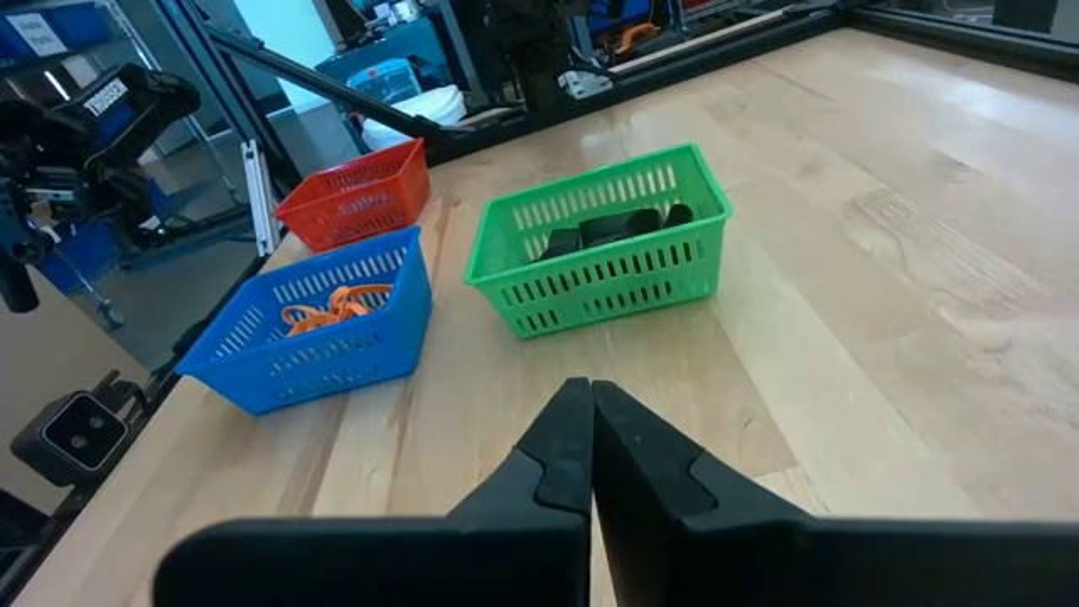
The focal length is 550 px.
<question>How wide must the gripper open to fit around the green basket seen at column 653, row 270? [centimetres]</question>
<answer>The green basket seen at column 653, row 270: about 14.6 centimetres.</answer>
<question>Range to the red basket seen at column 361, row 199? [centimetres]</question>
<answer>Roughly 54.3 centimetres from the viewpoint.</answer>
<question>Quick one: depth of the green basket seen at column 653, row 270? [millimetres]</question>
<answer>Close to 309 millimetres.</answer>
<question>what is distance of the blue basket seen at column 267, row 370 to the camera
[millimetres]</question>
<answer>339 millimetres.</answer>
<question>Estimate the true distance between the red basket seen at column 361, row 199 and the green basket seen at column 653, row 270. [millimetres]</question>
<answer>About 348 millimetres, straight-line.</answer>
